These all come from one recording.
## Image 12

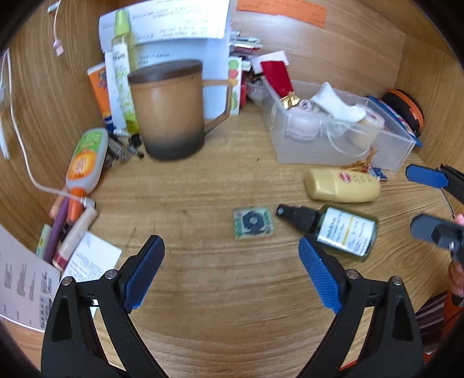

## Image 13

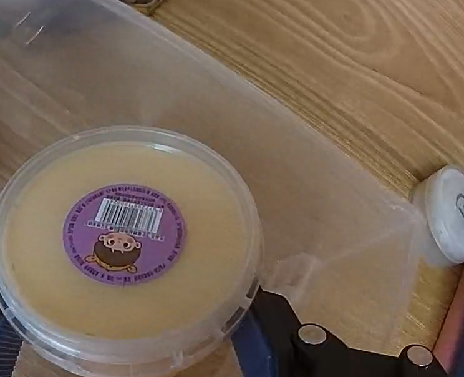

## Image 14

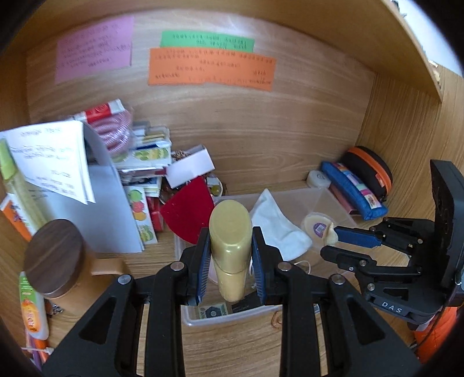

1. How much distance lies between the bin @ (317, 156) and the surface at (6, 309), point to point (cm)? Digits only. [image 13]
10.0
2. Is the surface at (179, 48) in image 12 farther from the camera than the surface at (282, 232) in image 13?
Yes.
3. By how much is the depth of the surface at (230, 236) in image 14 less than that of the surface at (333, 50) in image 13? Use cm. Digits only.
12.6
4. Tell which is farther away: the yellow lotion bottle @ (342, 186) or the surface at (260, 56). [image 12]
surface at (260, 56)
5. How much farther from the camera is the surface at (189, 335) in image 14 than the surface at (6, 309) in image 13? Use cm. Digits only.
7.9
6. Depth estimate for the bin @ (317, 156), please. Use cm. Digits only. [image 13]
12.4
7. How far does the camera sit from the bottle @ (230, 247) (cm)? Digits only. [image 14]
9.2
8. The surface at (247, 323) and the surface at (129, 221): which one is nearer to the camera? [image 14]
surface at (247, 323)
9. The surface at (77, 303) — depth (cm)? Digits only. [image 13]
7.4
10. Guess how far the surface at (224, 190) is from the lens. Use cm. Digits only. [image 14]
36.4
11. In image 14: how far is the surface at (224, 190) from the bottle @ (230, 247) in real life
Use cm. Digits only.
27.4
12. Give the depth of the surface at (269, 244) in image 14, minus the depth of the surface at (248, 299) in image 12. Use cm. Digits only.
8.9
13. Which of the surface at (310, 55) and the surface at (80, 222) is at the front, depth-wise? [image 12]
surface at (80, 222)
